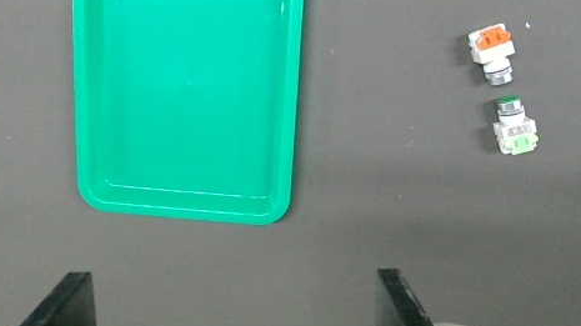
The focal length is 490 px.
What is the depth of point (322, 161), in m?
0.599
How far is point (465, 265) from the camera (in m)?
0.611
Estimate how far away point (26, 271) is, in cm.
66.8
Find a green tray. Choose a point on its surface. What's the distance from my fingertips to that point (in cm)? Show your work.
Where the fingertips would meet: pixel (237, 303), depth ≈ 16.4 cm
Green tray: pixel (186, 21), depth ≈ 57.7 cm
Ahead = object depth − fingertip depth = 57.7 − 16.4 = 41.3 cm
Right of the fingertips ≈ -8.6 cm
Down from the fingertips ≈ -18.0 cm
Total distance = √(ahead² + right² + down²) = √(41.3² + (-8.6)² + (-18.0)²) = 45.9 cm
